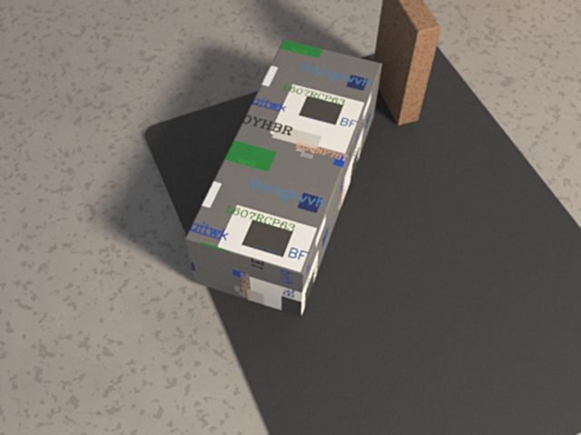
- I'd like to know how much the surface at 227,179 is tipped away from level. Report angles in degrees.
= 0
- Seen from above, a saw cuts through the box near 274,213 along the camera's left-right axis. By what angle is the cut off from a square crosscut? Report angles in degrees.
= 18
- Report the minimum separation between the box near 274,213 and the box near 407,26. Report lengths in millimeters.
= 15
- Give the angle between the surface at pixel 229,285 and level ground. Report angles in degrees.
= 90
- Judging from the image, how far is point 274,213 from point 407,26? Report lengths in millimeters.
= 162
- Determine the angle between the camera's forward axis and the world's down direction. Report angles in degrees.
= 32
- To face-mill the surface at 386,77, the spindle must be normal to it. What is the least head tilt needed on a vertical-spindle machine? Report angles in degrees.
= 90
